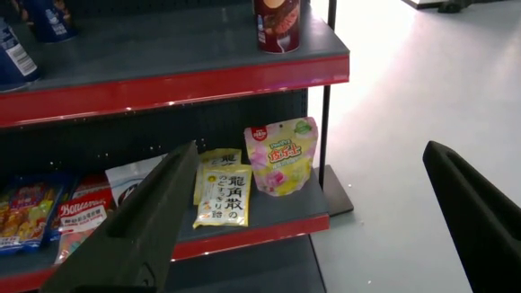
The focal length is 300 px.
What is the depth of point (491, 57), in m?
2.483
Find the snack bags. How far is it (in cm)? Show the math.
Location: (283, 157)
Edges: (252, 164), (314, 151)
Apparent span = √((314 − 252)² + (164 − 151)²) = 63 px
True span ≈ 15.7 cm
Depth = focal length × true span / apparent span = 300 × 15.7 / 63 = 74.8 cm
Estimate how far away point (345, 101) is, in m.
2.035
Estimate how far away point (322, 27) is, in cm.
51.1
